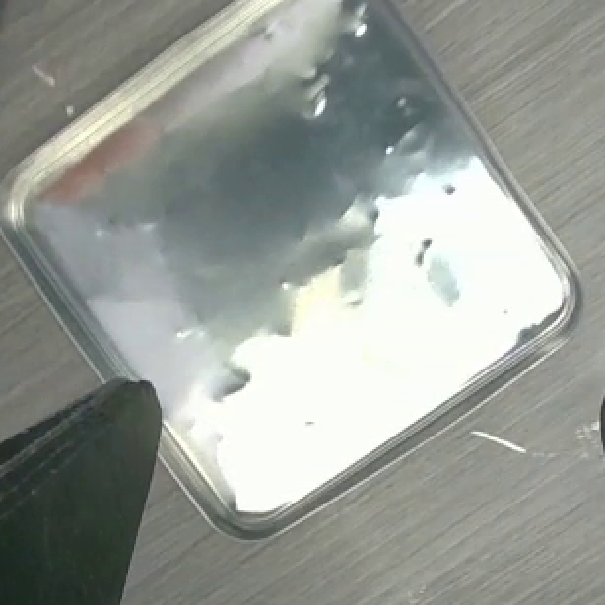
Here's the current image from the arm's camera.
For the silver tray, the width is 19 centimeters.
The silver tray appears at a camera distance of 32 centimeters.
